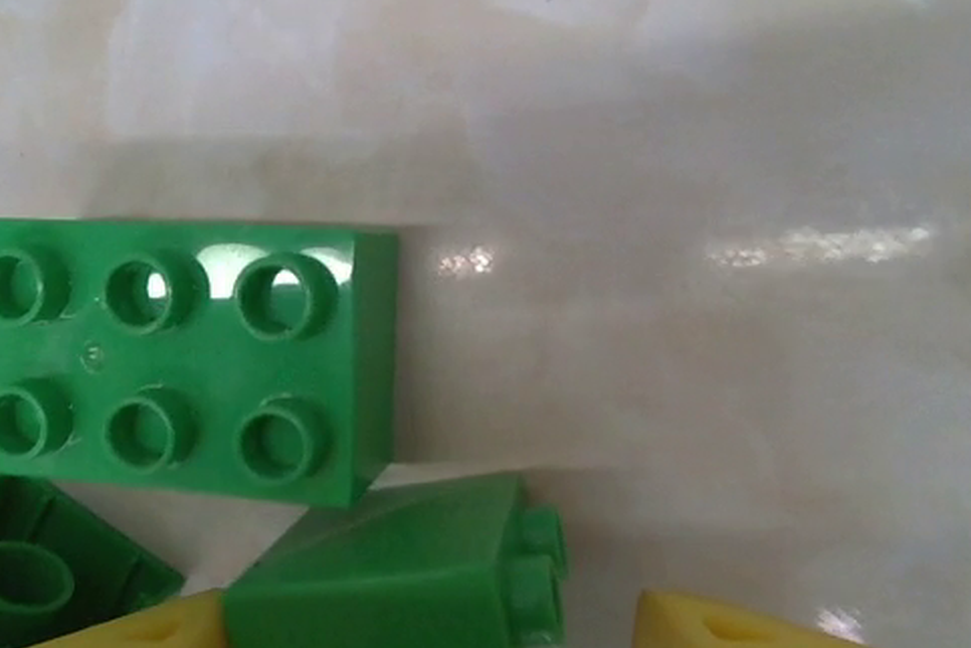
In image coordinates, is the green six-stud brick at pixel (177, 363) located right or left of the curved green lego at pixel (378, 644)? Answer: left
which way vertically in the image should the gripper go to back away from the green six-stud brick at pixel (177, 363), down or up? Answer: down
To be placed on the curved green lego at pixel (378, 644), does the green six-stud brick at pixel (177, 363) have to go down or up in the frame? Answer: down
